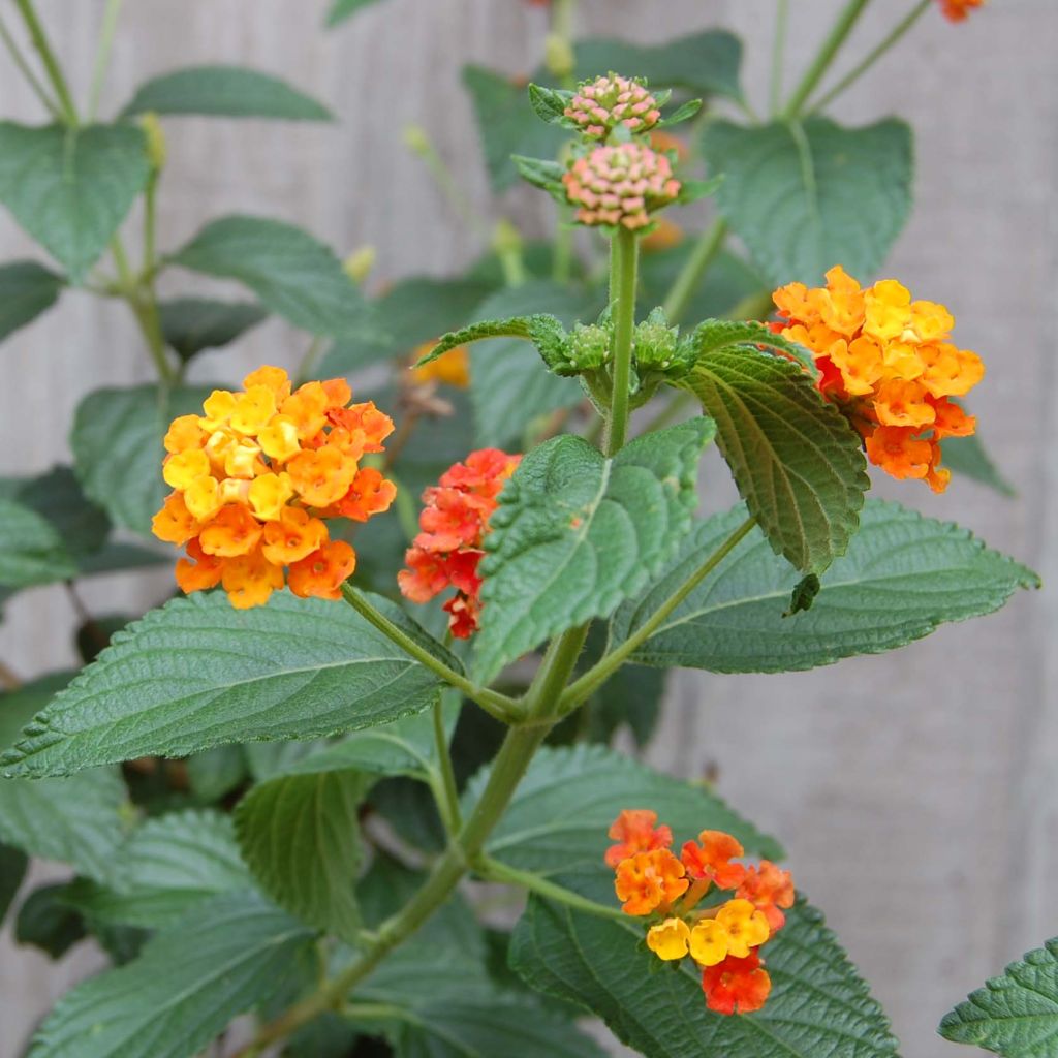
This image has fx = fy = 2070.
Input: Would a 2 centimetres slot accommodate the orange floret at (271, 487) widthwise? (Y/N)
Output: N.
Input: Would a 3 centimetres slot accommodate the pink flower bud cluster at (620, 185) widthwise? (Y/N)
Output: Y.
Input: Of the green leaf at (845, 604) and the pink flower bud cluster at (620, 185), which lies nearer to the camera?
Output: The pink flower bud cluster.
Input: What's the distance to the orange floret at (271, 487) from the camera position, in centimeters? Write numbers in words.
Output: Twenty-nine centimetres.
